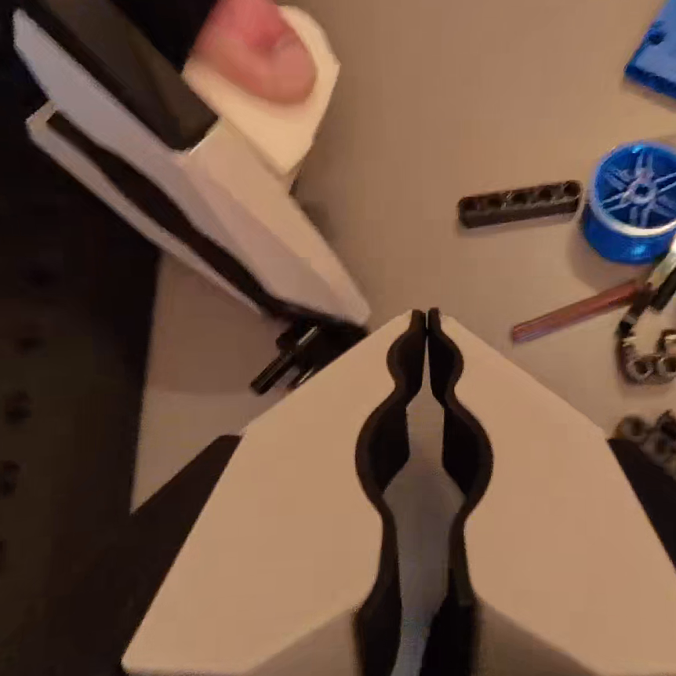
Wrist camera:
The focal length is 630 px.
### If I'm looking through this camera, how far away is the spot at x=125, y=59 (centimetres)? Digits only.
14.0

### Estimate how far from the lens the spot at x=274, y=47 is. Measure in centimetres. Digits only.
15.9

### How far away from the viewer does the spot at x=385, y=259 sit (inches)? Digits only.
8.2

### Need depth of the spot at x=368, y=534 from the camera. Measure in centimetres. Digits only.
7.7

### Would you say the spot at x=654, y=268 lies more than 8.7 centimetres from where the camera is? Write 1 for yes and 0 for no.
1

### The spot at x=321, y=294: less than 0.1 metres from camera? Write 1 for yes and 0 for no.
0

